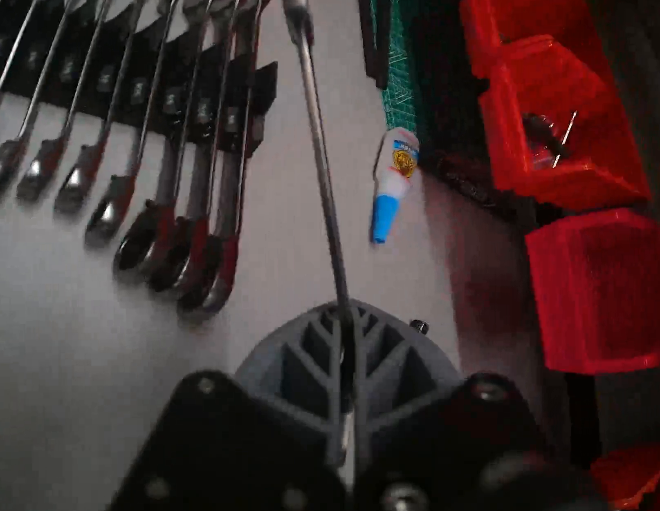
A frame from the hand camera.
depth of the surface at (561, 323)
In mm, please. 258 mm.
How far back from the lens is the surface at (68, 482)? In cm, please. 17.5 cm.
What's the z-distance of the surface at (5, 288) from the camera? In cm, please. 17.4 cm.
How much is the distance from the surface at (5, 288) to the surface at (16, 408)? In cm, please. 5.5 cm.
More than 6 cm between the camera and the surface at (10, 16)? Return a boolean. True
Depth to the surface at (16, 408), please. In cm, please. 16.9 cm.
